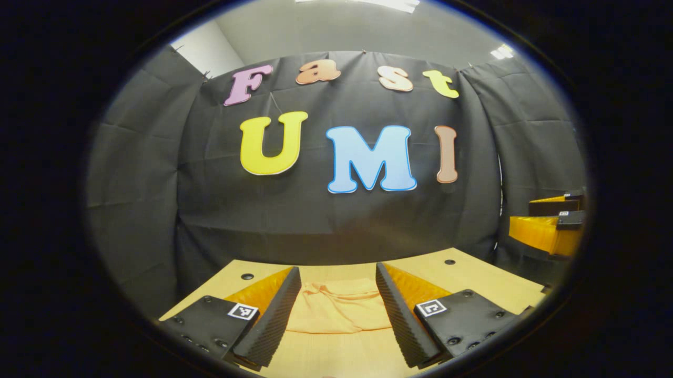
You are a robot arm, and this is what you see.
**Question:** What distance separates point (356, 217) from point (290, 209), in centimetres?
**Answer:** 28.4 cm

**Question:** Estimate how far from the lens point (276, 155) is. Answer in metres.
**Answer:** 0.731 m

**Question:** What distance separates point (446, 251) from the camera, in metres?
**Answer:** 0.693 m

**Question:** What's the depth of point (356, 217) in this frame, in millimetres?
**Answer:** 709 mm

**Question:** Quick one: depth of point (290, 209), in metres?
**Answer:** 0.699 m

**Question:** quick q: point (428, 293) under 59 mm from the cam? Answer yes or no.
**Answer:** no

